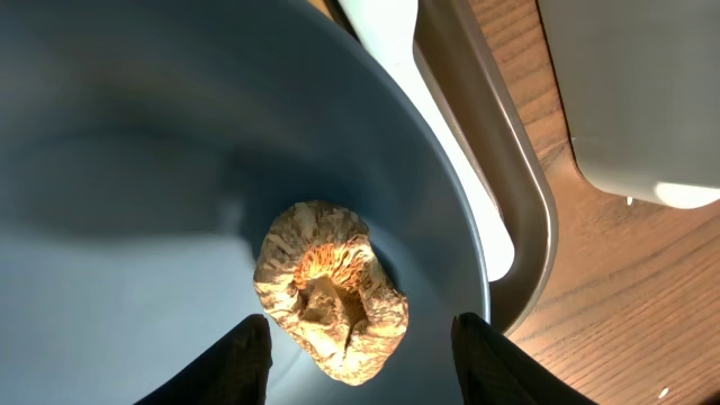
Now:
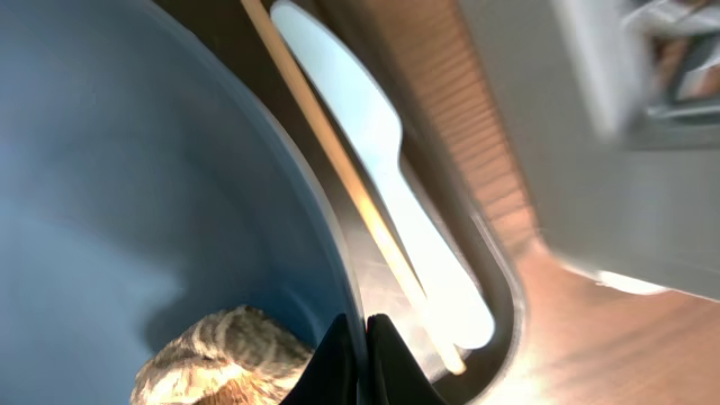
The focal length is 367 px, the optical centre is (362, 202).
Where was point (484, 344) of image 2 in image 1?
[503, 276]
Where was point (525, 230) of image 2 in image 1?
[555, 140]
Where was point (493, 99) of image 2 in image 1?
out of view
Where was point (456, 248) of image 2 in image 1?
[476, 163]
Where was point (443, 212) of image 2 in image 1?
[464, 117]
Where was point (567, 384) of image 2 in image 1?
[581, 311]
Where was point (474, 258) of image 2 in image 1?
[496, 175]
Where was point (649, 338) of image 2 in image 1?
[667, 258]
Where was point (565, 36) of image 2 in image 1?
out of view
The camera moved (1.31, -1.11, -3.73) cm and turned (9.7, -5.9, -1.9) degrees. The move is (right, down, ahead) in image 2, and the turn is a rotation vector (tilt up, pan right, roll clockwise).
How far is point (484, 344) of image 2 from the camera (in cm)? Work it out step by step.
In image 1: (503, 276)
Lens distortion: small
With the camera's turn undone = (503, 276) rotated by (-9.7, 5.9, 1.9) degrees = (554, 355)
Parallax in x = 554 - 484 = 70 px
Pixels from centre = 554 - 362 = 192 px
Depth = (focal length * move right - pixels from centre * move ahead) / parallax = (367 * 1.31 - 192 * (-3.73)) / 70 = (480.77 - (-716.16)) / 70 = 1196.93 / 70 = 17.1 cm
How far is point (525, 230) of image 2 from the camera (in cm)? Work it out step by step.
In image 1: (555, 140)
Lens distortion: small
With the camera's turn undone = (555, 140) rotated by (-9.7, 5.9, 1.9) degrees = (604, 208)
Parallax in x = 604 - 525 = 79 px
Pixels from centre = 604 - 362 = 242 px
Depth = (focal length * move right - pixels from centre * move ahead) / parallax = (367 * 1.31 - 242 * (-3.73)) / 79 = (480.77 - (-902.66)) / 79 = 1383.43 / 79 = 17.5 cm
